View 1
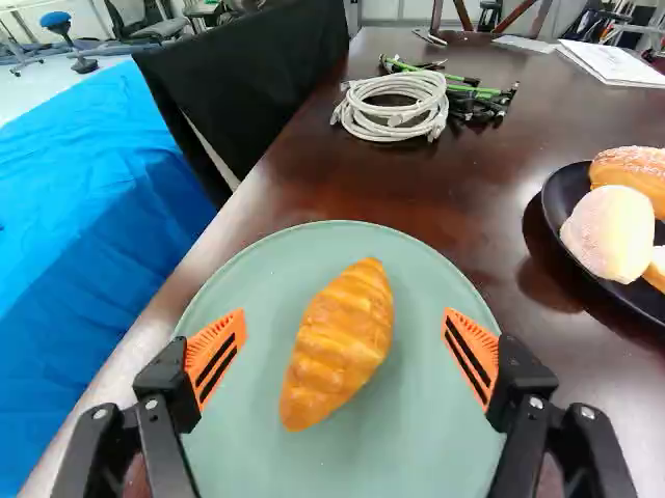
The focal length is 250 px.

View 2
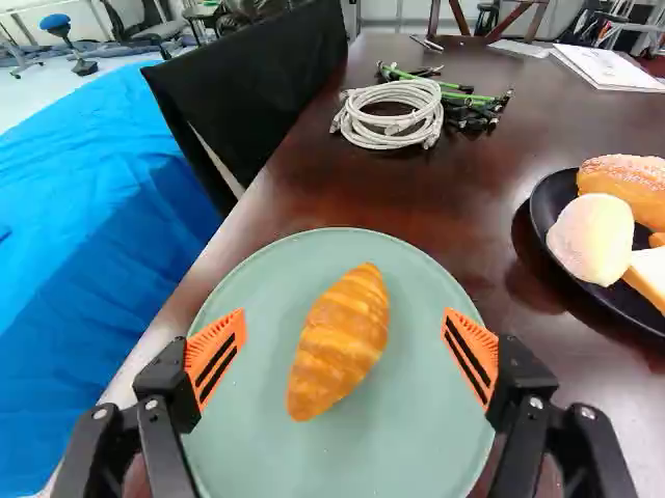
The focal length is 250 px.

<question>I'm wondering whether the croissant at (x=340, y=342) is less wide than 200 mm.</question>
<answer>yes</answer>
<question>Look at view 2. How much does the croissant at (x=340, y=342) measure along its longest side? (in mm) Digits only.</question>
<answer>132</answer>
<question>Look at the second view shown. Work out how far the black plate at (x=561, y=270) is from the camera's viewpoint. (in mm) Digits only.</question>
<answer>265</answer>
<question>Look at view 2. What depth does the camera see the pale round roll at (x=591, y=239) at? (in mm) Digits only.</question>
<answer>226</answer>
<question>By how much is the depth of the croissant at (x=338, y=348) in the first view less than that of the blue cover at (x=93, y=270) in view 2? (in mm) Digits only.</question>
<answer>469</answer>
